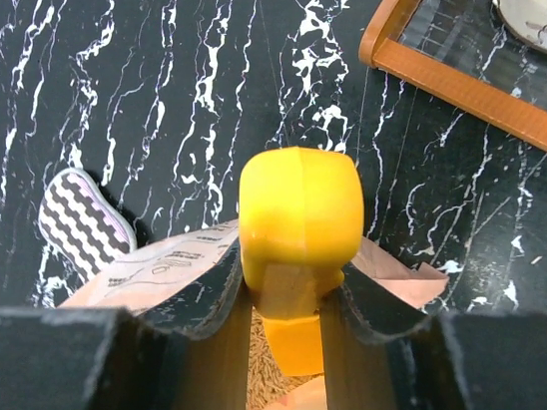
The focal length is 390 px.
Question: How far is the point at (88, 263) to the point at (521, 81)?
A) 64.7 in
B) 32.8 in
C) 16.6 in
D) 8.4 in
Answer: C

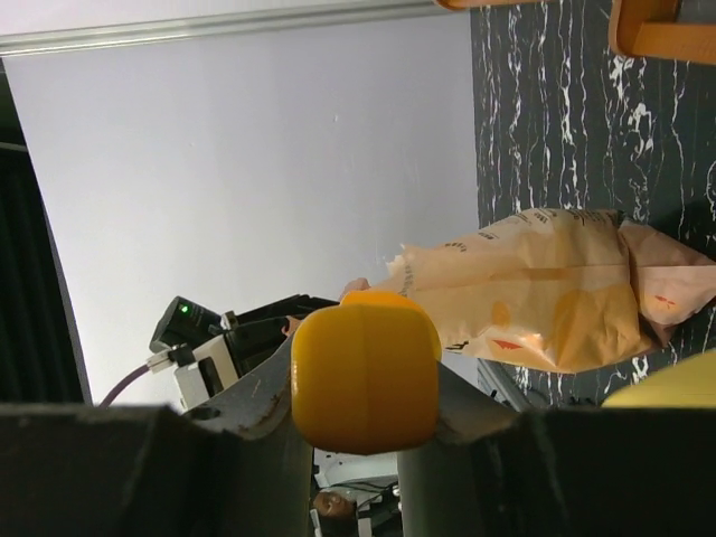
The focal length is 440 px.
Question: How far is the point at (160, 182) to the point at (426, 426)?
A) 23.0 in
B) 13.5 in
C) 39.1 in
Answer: C

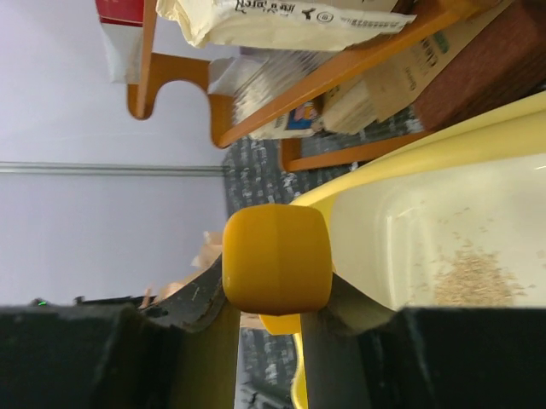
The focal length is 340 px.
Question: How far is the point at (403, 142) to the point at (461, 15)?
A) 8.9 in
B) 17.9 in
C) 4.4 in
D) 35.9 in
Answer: A

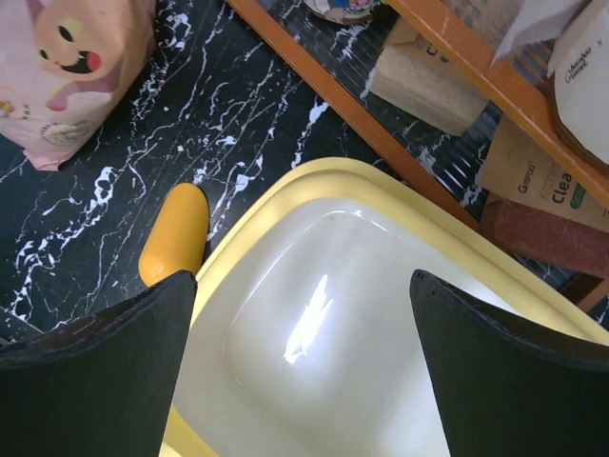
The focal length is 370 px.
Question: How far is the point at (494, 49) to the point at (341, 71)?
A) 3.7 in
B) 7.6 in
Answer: B

